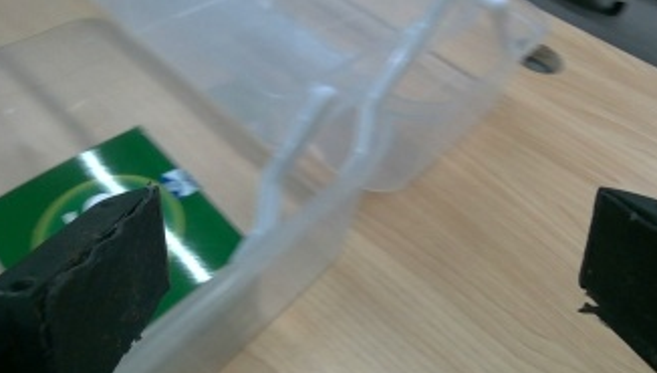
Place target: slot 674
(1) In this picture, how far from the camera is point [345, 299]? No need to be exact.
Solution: Maybe 25 cm.
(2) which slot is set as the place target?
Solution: Slot 674
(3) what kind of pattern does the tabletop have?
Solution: It has a light wood-grain pattern.
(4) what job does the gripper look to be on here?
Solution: Picking or placing a packaged item
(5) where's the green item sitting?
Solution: In the left clear plastic bin
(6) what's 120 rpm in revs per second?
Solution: 120 rpm is 2 revolutions per second.
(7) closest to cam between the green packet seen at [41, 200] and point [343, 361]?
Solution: Point [343, 361] sits closer.
